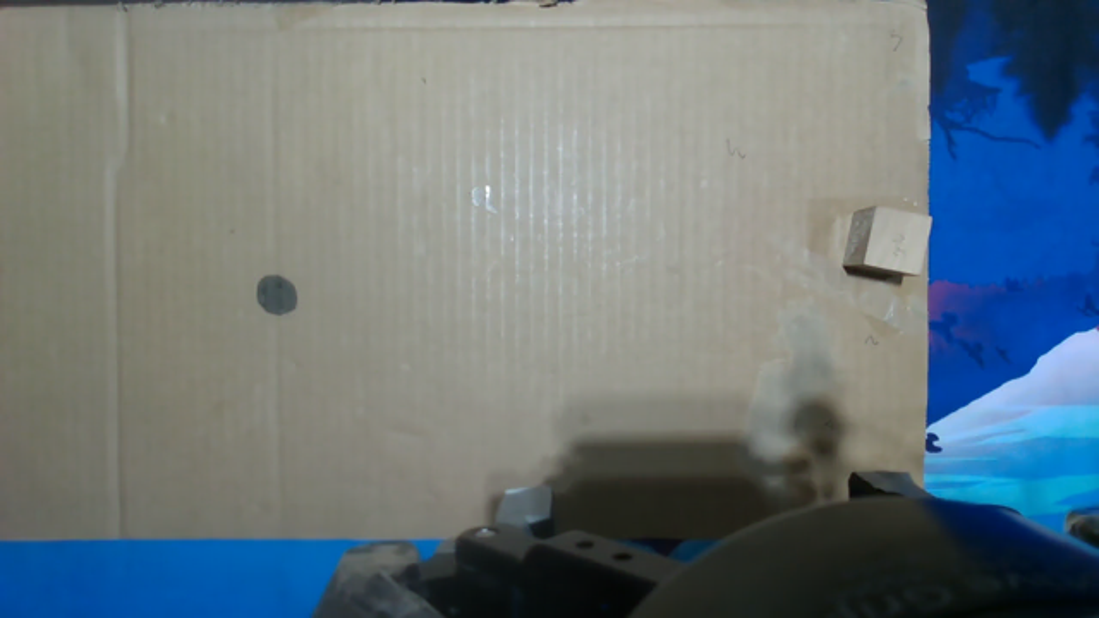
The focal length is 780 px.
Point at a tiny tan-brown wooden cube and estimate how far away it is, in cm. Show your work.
Location: (890, 232)
Opposite edges: (882, 274), (893, 209)
Size in pixels = √((893 − 882)² + (274 − 209)²) = 66 px
Physical size ≈ 3.2 cm
Depth = focal length × physical size ÷ size in pixels = 780 × 3.2 ÷ 66 = 37.8 cm
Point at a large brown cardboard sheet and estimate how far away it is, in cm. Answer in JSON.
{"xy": [543, 189], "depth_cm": 41.8}
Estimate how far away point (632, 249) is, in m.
0.419
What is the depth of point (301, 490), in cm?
42.2
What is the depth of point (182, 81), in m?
0.417
